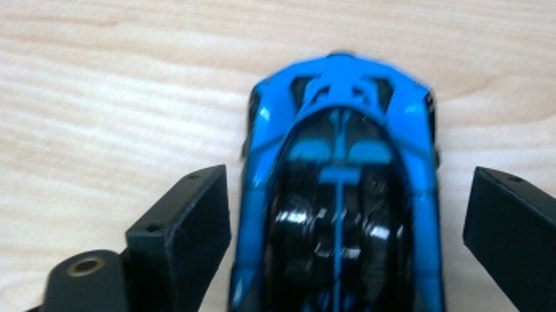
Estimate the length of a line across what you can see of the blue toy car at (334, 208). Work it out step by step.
Actual span ≈ 4.7 cm
Edge pixels: (242, 208), (436, 208)
Span in the image = 436 − 242 = 194 px
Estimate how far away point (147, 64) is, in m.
0.165
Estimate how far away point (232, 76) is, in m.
0.160
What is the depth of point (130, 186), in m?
0.141
